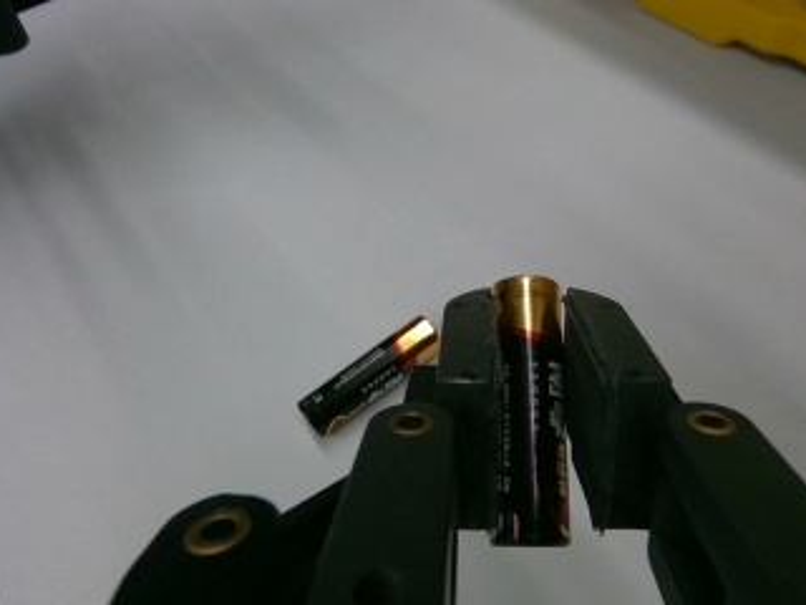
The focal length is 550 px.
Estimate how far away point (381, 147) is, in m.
0.246
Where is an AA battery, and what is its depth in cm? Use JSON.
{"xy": [532, 462], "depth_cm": 8.7}
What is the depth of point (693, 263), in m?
0.196
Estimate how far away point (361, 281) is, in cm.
20.7
